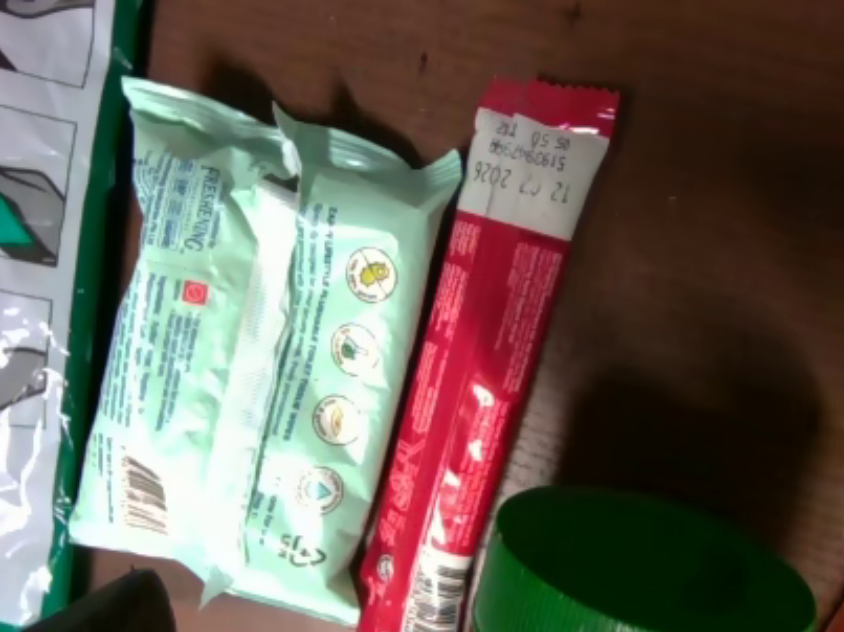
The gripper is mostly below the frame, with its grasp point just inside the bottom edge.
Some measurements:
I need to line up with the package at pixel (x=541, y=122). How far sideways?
It comes to 0.9 cm right.
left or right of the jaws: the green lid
Confirmed: right.
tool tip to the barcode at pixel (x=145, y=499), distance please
Roughly 12.2 cm.
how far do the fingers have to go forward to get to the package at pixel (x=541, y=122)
Close to 9.5 cm.
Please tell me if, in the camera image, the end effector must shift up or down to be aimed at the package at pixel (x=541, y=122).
Shift up.
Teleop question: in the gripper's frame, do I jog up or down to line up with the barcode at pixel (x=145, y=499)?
Go down.
